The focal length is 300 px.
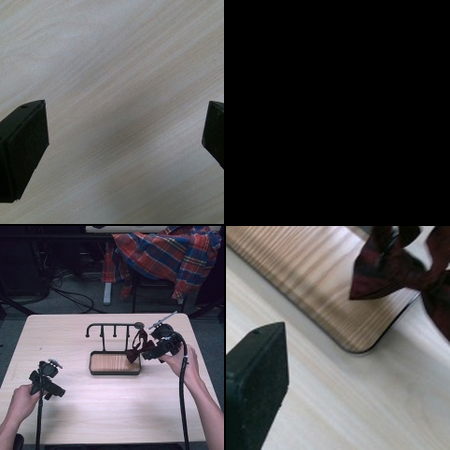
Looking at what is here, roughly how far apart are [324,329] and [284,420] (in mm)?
84

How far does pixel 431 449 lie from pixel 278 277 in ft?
0.657

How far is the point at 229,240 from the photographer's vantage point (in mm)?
290

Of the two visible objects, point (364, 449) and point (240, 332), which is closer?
point (364, 449)

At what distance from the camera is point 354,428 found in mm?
254

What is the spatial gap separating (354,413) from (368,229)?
16.6cm

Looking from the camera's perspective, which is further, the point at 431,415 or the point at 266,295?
the point at 266,295

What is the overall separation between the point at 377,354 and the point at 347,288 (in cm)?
6.6

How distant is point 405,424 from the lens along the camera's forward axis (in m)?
0.250

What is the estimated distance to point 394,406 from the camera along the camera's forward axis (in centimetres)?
25.4

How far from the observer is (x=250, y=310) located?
28.4cm

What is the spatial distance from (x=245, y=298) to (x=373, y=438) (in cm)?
17.2

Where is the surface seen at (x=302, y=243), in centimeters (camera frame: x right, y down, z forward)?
(-3.3, -9.0, 28.2)

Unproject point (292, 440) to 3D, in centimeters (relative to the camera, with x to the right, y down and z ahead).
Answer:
(-3.7, 8.6, 25.7)

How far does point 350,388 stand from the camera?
260mm

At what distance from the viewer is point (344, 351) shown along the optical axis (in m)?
0.267

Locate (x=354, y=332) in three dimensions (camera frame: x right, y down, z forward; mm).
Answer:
(15, -5, 262)

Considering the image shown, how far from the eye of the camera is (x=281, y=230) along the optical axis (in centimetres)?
28.6

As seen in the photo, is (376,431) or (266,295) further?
(266,295)

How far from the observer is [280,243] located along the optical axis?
0.932 feet
